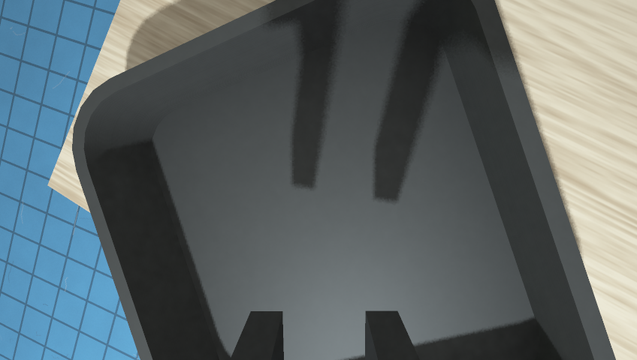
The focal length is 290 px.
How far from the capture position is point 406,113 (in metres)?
0.145

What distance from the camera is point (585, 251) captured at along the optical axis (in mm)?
137

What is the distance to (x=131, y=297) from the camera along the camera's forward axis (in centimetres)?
13.1

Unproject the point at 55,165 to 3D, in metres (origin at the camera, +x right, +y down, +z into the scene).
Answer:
(-0.170, -0.009, 0.188)

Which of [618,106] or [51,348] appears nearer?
[618,106]

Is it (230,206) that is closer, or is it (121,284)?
(121,284)

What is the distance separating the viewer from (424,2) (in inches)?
4.84

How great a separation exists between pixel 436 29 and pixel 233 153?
0.389 feet

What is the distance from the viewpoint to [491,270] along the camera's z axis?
0.142 meters

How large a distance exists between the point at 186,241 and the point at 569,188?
200 mm

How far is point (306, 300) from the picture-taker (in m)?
0.159

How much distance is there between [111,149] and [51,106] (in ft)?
0.282

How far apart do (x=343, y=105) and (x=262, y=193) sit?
0.210 feet

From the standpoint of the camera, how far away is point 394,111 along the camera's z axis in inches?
5.73

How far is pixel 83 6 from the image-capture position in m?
0.178

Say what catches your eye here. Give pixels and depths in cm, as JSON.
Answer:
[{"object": "tray", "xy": [336, 188], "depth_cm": 15.3}]

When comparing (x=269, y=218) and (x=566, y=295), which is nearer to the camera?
(x=566, y=295)

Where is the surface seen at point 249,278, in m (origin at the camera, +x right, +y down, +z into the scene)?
(-0.039, 0.056, 0.164)
